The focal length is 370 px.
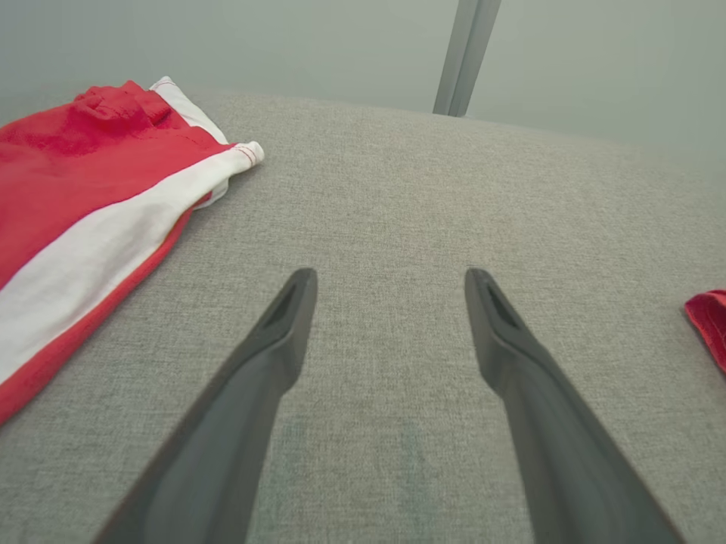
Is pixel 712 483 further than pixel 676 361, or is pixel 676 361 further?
pixel 676 361

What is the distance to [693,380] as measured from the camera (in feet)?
0.60

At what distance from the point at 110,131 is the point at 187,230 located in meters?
0.12

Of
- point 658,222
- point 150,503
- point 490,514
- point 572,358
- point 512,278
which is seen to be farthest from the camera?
point 658,222

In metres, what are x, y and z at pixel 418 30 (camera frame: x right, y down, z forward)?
(0.095, -0.412, 0.609)

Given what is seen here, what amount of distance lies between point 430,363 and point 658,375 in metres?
0.12

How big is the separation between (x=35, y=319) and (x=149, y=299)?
4.3 cm

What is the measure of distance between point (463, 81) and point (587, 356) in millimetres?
639

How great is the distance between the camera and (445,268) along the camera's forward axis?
216 millimetres

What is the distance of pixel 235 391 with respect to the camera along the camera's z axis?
7.0 centimetres

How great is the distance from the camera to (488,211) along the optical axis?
0.26m

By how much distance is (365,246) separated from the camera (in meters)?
0.22

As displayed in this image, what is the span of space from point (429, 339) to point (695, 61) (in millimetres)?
876

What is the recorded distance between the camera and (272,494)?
0.14 metres

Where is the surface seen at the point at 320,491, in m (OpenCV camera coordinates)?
(-0.016, 0.082, 0.140)

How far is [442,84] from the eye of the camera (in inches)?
26.50

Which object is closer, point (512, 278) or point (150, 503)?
point (150, 503)

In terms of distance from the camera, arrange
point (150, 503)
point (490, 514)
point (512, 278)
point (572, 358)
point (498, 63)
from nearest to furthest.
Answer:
point (150, 503) → point (490, 514) → point (572, 358) → point (512, 278) → point (498, 63)

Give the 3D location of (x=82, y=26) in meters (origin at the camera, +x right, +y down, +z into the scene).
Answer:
(-0.462, -0.405, 0.593)

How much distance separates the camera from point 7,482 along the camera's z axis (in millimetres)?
130

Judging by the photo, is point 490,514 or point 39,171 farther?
point 39,171

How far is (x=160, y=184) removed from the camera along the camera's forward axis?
0.20m

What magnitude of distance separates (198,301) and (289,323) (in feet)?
0.39
